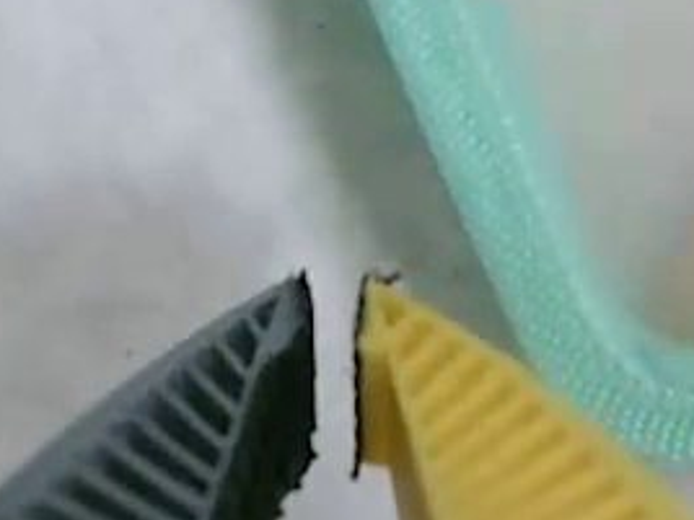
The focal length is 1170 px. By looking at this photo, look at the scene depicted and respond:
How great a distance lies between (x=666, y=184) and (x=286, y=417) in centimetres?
6.9

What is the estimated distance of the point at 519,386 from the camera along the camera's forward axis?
0.118 metres

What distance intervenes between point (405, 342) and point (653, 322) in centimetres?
5.2

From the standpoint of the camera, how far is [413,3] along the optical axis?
146mm

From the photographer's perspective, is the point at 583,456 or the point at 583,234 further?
the point at 583,234

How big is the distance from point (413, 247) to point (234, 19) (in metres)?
0.041

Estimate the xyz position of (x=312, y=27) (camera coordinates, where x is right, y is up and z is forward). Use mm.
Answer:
(-5, 33, 162)

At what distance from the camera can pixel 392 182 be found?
16.4 centimetres

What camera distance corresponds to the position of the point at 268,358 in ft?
0.386

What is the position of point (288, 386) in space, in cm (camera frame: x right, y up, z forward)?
(-0.6, -1.3, 12.0)

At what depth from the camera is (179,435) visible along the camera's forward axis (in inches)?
4.27

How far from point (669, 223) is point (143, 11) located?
80mm

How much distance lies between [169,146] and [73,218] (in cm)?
1.7

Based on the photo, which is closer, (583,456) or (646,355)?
(583,456)

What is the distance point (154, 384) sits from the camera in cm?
11.4

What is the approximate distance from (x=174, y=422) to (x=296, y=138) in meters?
0.064

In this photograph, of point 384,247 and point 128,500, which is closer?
point 128,500

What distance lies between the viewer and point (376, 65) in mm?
162

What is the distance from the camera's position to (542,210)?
0.485 feet

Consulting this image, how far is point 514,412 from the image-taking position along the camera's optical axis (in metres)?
0.114

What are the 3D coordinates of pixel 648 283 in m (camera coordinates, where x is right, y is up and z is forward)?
(0.042, -0.003, 0.161)
